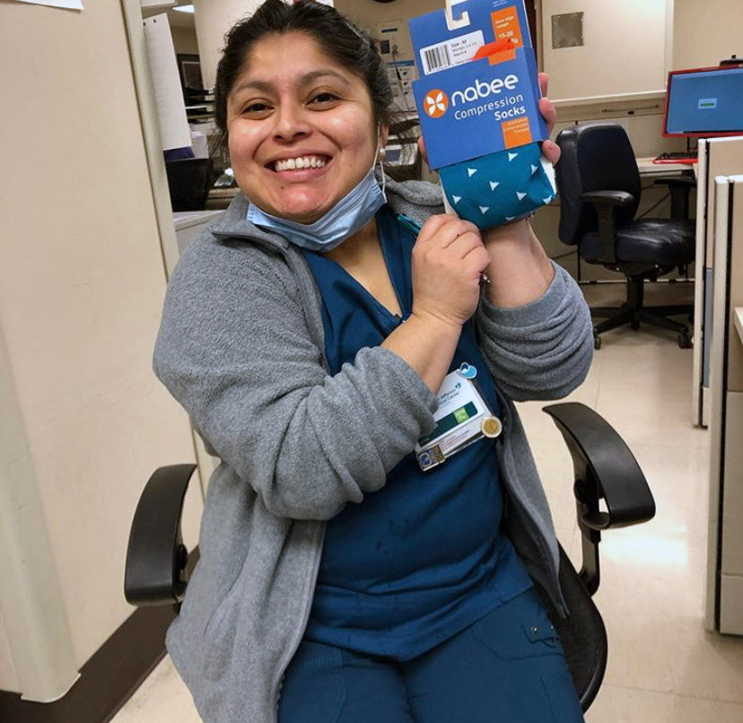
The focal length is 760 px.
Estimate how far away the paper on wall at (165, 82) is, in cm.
177.7
